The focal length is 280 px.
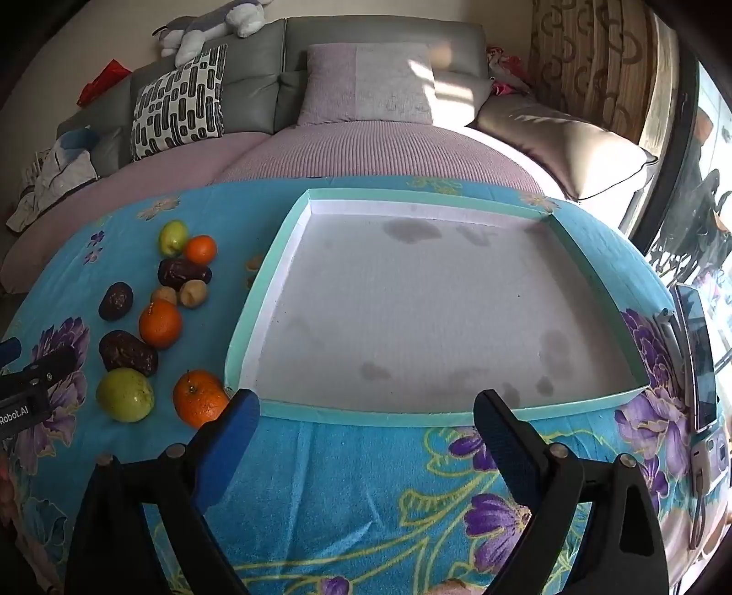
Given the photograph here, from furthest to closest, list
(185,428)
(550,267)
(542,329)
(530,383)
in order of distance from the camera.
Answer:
1. (550,267)
2. (542,329)
3. (530,383)
4. (185,428)

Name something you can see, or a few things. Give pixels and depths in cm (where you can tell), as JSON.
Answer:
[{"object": "phone", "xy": [697, 352]}, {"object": "shallow teal-rimmed tray", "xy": [256, 293], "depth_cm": 18.3}]

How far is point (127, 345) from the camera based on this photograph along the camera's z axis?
0.154 meters

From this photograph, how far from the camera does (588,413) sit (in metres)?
0.145

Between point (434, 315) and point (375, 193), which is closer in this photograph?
point (434, 315)

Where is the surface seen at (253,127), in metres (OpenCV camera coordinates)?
(-0.391, -0.659, 0.766)

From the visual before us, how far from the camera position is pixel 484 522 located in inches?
4.30

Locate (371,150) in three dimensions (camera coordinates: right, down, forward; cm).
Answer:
(1.2, -30.1, 45.1)

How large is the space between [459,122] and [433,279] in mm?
848

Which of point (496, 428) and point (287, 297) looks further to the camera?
point (287, 297)

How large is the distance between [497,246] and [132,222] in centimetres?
52.3

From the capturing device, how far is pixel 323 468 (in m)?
0.135

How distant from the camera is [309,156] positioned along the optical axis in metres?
0.441

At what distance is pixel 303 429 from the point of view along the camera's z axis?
0.150 metres

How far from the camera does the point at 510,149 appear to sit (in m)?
0.518

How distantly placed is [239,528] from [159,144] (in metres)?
1.039

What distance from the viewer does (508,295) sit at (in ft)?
0.714

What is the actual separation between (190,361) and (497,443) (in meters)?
0.197
